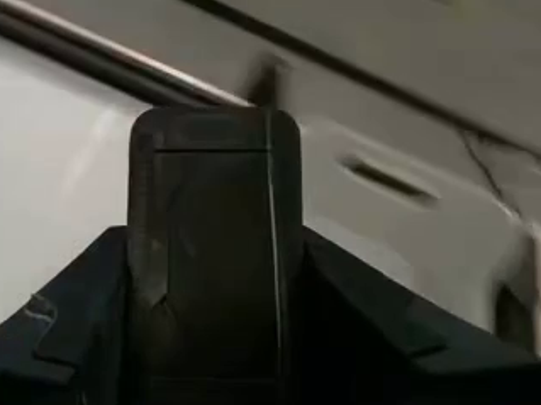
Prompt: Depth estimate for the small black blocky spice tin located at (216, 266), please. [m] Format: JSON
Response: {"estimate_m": 0.089}

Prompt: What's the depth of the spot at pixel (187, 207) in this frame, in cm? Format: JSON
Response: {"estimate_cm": 9.1}

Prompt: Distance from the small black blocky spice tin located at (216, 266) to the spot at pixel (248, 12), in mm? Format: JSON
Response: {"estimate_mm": 1480}

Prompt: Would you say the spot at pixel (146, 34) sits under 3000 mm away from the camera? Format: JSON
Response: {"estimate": true}

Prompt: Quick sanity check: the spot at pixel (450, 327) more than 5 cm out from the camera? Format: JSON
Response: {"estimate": true}

